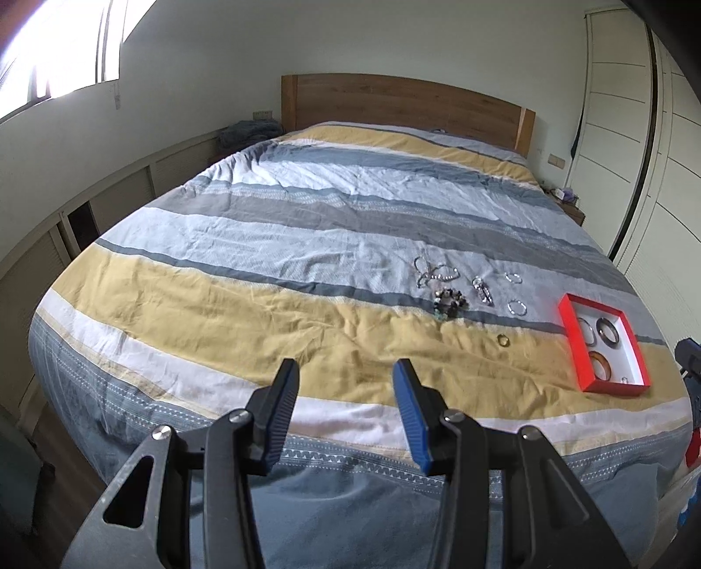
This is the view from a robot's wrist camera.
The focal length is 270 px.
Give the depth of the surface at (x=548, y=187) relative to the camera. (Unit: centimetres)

162.7 cm

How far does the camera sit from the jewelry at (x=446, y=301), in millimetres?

419 mm

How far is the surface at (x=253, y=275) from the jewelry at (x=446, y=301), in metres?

0.324 m

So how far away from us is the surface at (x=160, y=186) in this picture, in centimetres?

124.4 cm

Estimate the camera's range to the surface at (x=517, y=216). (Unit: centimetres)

77.4 cm

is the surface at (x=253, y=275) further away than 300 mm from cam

Yes

